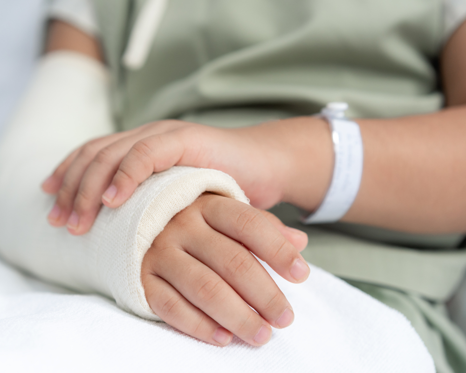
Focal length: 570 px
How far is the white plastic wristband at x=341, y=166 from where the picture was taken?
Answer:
0.252 m.
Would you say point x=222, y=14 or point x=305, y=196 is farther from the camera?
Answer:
Point x=222, y=14.
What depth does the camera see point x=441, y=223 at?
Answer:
0.260 m.
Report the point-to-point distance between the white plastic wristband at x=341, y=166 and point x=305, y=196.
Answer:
0.021 m.
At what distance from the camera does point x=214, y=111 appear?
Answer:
0.312 m.
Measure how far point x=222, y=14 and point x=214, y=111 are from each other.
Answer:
0.052 m.
